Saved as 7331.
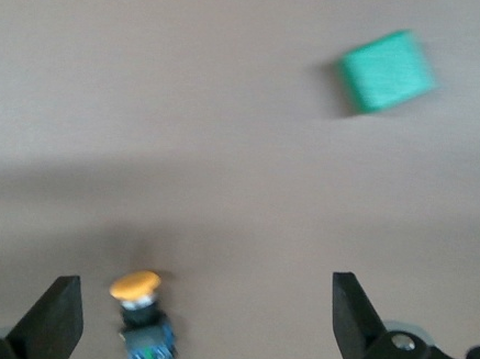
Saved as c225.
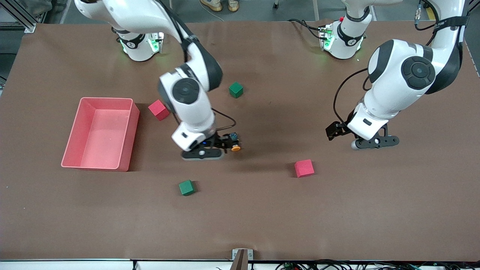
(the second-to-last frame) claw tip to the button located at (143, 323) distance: 8.8 in
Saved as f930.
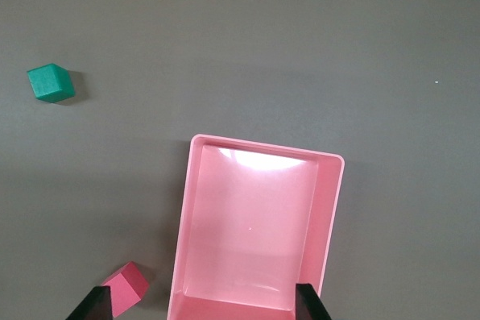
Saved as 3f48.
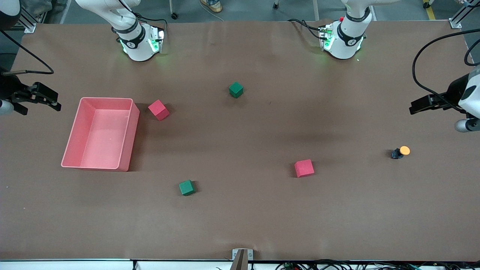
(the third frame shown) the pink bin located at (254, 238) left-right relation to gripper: right
